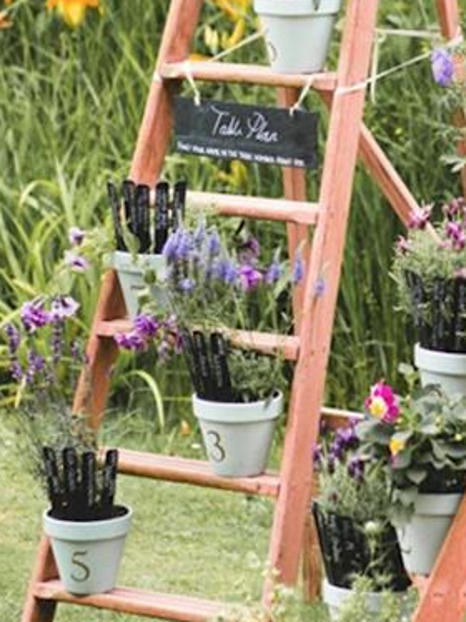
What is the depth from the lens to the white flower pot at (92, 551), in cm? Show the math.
Opposite edges: (127, 509), (67, 592)
Physical size across the line of sight ≈ 17.2 cm
Size in pixels = √((127 - 67)² + (592 - 509)²) = 102 px
Focal length ≈ 3980 px
Depth = focal length × physical size / size in pixels = 3980 × 17.2 / 102 = 671.1 cm
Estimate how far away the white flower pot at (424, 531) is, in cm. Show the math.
Opposite edges: (450, 492), (412, 581)
Physical size across the line of sight ≈ 14.4 cm
Size in pixels = √((450 - 412)² + (581 - 492)²) = 97 px
Depth = focal length × physical size / size in pixels = 3980 × 14.4 / 97 = 590.8 cm
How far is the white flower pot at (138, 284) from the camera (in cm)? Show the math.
Opposite edges: (134, 253), (134, 319)
Physical size across the line of sight ≈ 11.0 cm
Size in pixels = 319 - 253 = 66 px
Depth = focal length × physical size / size in pixels = 3980 × 11.0 / 66 = 663.3 cm
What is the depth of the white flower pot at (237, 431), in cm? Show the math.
Opposite edges: (192, 410), (283, 410)
Physical size across the line of sight ≈ 14.9 cm
Size in pixels = 283 - 192 = 91 px
Depth = focal length × physical size / size in pixels = 3980 × 14.9 / 91 = 651.7 cm
